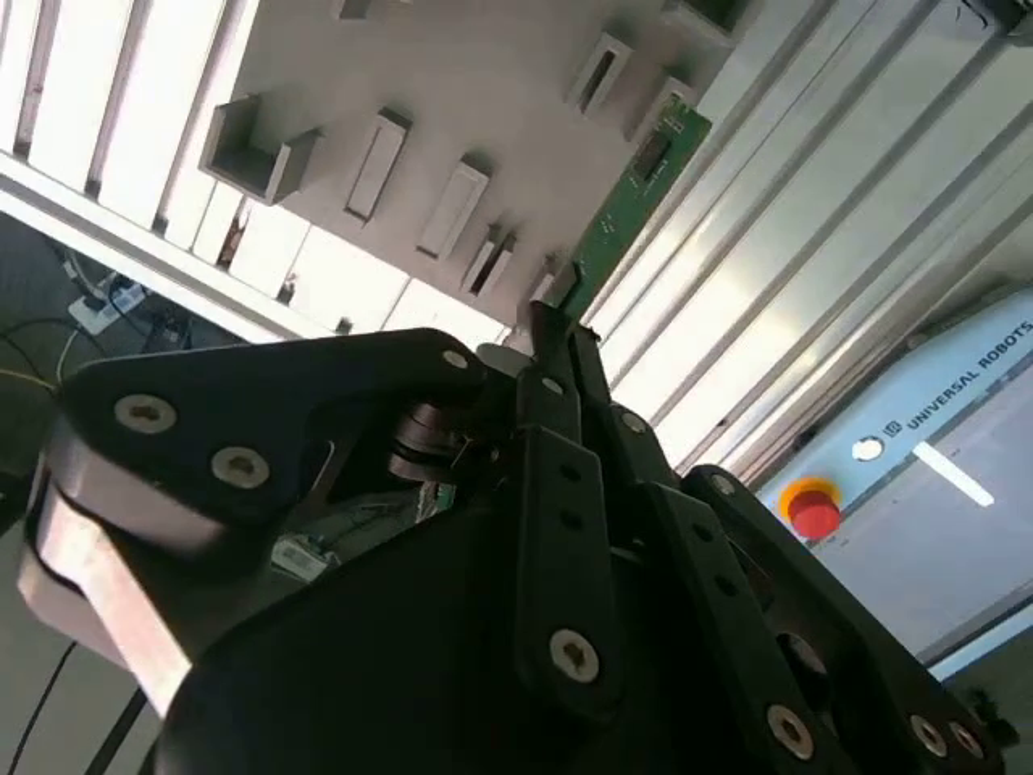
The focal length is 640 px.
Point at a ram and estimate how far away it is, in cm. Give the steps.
Location: (630, 192)
Opposite edges: (565, 309), (692, 108)
Span in the image = sqrt((692 - 565)^2 + (309 - 108)^2) = 238 px
Actual span: about 5.7 cm
Distance from the camera = focal length * actual span / span in the image = 640 * 5.7 / 238 = 15.3 cm
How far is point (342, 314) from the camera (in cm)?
39.1
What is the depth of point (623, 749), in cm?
6.5
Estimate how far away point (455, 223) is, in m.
0.339
